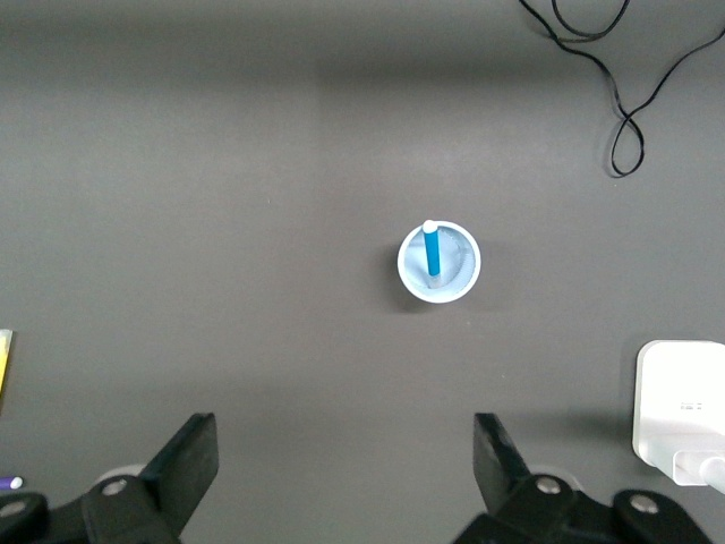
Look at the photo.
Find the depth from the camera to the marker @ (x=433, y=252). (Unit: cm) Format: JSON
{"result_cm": 52.7}
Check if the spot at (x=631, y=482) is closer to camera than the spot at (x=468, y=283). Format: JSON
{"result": false}
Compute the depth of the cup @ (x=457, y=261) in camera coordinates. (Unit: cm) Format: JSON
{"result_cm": 55.7}
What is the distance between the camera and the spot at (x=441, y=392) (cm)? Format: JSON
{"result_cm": 59.2}
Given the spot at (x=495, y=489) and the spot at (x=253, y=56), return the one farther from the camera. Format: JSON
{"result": "spot at (x=253, y=56)"}
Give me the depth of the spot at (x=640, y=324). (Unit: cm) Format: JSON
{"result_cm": 58.1}
